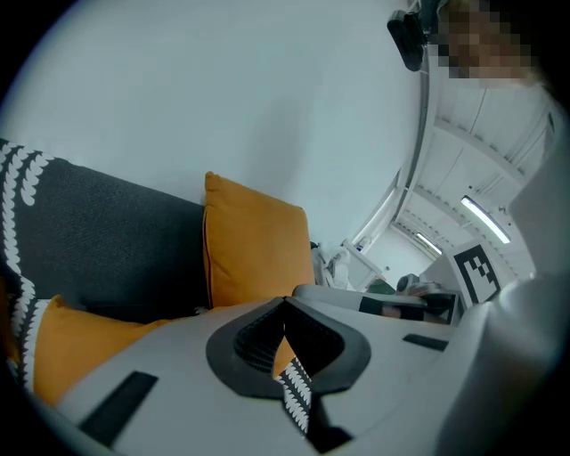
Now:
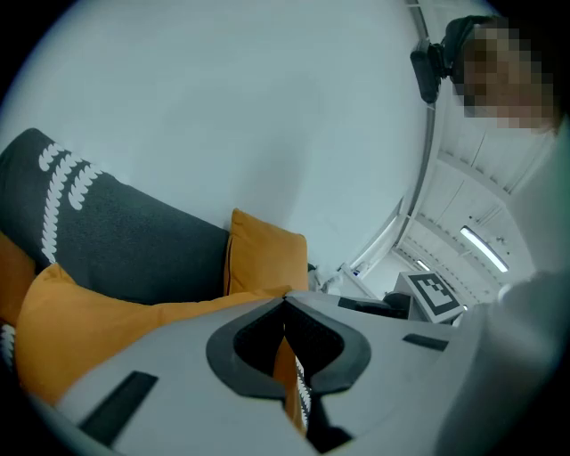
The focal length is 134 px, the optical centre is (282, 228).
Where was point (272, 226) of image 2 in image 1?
[261, 193]
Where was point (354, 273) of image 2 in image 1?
[358, 249]
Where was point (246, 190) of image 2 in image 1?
[222, 151]
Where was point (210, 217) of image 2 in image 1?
[184, 193]
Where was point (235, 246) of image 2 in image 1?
[211, 220]
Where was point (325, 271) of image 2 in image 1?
[329, 247]
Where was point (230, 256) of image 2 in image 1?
[205, 236]
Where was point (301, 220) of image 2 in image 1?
[297, 189]
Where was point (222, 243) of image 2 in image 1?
[197, 221]
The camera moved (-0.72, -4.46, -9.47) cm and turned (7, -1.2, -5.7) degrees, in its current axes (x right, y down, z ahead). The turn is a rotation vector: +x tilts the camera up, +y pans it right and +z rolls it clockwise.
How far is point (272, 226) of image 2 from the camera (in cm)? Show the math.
Same point in image 1: (261, 193)
Lens distortion: small
With the camera's turn undone = (261, 193) rotated by (-7, 1.2, 5.7) degrees = (267, 208)
Parallax in y = 208 - 226 = -18 px
Pixels from centre = 208 - 228 = -20 px
Depth = (focal length * move down - pixels from centre * move ahead) / parallax = (134 * (-4.46) - (-20) * (-9.47)) / (-18) = (-597.64 - 189.4) / (-18) = -787.04 / (-18) = 43.7 cm
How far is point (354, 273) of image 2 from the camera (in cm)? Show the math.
Same point in image 1: (358, 249)
Lens distortion: too large to triangulate
Depth ≈ 137.0 cm
